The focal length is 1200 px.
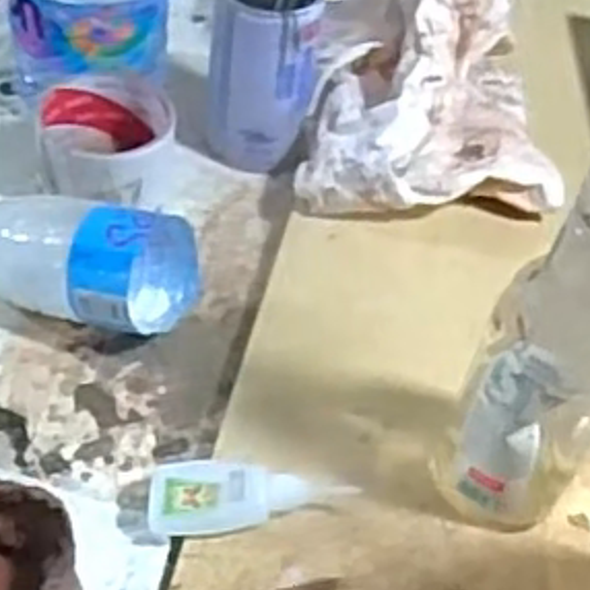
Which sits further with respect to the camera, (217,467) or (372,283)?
(372,283)

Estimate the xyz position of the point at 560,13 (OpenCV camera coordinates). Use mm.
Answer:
(196, -209, 908)

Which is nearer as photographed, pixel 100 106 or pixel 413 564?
pixel 413 564

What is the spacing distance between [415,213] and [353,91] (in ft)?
0.308

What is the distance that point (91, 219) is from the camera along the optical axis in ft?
2.035

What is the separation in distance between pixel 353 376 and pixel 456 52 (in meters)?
0.267

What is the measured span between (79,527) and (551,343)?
0.239 meters

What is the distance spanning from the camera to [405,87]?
725 mm

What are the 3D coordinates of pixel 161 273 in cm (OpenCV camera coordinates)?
(-7.3, -1.2, 66.1)

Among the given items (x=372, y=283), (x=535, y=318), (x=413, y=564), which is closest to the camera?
(x=535, y=318)

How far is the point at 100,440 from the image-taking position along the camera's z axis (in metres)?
0.613

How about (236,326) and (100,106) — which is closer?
(236,326)

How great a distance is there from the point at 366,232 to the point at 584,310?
237mm

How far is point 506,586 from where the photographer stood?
0.569m

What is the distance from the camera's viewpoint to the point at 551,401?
511 mm

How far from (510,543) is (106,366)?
231mm

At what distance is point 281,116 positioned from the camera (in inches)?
29.19

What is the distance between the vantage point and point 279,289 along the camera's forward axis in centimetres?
69.0

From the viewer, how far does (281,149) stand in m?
0.757

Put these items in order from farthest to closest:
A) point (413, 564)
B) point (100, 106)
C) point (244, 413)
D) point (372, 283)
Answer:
point (100, 106), point (372, 283), point (244, 413), point (413, 564)

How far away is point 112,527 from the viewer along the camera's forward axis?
57.6 cm

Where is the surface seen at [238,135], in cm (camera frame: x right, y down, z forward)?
(-3.6, -10.0, 75.4)

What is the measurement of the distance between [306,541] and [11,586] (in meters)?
0.138
